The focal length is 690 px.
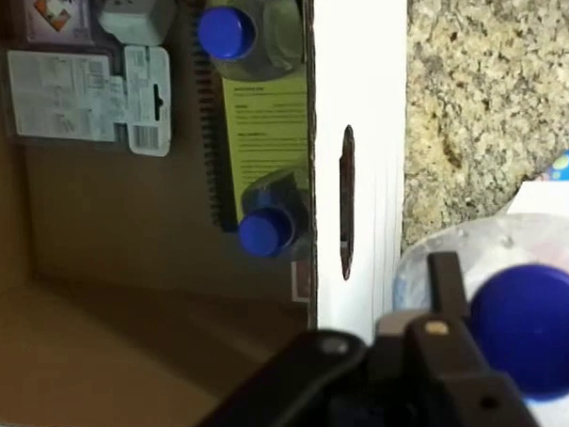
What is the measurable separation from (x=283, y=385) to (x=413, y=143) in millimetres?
537

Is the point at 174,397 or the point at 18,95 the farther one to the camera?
the point at 18,95

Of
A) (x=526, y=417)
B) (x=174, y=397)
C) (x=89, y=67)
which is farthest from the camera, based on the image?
(x=89, y=67)

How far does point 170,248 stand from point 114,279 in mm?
77

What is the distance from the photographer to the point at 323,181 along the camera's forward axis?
1.290ft

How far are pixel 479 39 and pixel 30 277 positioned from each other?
520mm

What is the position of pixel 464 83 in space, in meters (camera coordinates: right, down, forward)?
(0.159, -0.116, 0.598)

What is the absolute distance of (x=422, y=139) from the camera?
2.043 ft

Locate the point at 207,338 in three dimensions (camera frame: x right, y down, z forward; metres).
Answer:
(-0.066, 0.111, 0.629)

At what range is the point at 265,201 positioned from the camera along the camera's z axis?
0.46 metres

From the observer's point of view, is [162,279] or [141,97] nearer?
[141,97]

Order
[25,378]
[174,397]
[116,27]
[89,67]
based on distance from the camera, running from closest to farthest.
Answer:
[174,397]
[25,378]
[116,27]
[89,67]

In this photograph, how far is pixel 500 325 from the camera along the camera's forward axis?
0.474 ft

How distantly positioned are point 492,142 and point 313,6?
0.981 ft

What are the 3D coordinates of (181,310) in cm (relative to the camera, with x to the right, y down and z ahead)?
(-9.8, 9.5, 69.4)

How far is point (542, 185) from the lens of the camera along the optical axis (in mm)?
553

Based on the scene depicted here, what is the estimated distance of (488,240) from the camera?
189 millimetres

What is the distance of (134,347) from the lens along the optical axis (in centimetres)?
61.8

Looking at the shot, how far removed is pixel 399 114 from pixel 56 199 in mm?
370

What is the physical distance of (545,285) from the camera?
0.14 meters

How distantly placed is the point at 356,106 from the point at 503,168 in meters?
0.22

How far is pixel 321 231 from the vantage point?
1.291 ft

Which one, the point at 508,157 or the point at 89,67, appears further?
the point at 89,67
